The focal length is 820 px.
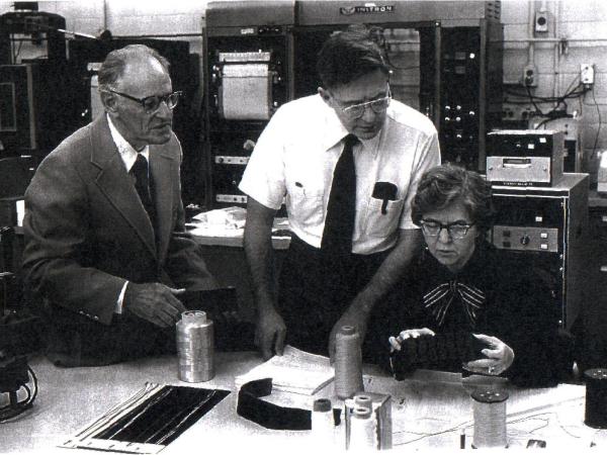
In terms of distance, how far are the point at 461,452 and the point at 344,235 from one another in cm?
96

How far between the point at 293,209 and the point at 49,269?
2.29 feet

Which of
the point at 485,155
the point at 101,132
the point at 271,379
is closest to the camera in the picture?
the point at 271,379

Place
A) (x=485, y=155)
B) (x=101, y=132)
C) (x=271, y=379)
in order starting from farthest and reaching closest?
(x=485, y=155) → (x=101, y=132) → (x=271, y=379)

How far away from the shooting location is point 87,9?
17.3ft

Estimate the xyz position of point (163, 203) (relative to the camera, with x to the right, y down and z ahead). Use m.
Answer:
(-0.36, -0.06, 2.09)

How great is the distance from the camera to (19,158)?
11.6ft

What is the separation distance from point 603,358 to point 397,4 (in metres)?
1.89

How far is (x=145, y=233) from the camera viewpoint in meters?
2.01

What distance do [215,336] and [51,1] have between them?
396 cm

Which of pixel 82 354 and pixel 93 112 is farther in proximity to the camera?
pixel 93 112

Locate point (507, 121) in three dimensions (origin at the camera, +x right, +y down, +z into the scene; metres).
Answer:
(1.09, -0.57, 4.38)

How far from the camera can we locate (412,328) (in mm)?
2047

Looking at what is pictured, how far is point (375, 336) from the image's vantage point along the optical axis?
2.07 m

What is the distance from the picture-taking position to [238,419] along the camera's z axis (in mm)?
1631

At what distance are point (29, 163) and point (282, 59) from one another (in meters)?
1.30

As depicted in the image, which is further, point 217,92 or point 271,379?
point 217,92

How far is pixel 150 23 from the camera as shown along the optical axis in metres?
5.14

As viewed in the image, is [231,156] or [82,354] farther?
[231,156]

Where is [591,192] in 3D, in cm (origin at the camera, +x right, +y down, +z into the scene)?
(145, -18, 412)

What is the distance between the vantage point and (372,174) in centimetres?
221

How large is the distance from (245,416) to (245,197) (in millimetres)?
2655

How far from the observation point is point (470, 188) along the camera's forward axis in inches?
77.2
